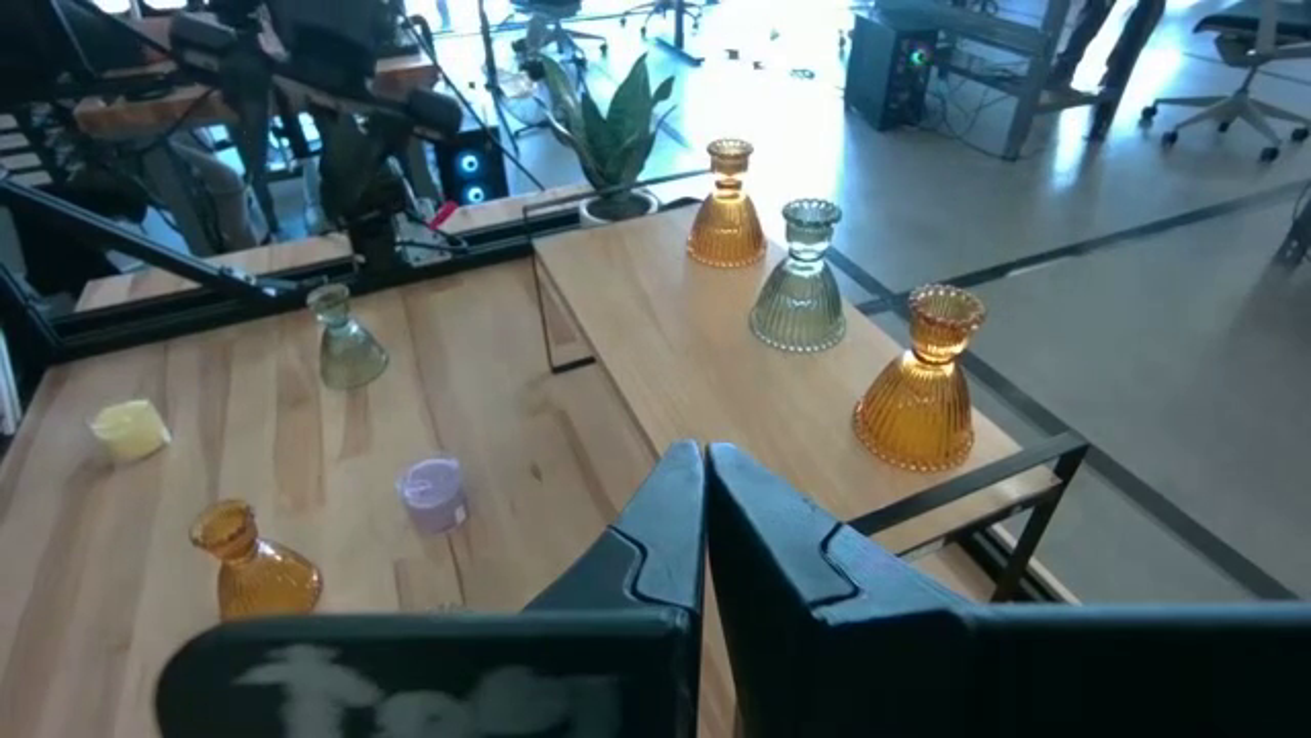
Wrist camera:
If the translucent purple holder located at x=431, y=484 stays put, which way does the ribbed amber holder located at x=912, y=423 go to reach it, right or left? left
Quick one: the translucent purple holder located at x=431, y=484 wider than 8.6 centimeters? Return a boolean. false
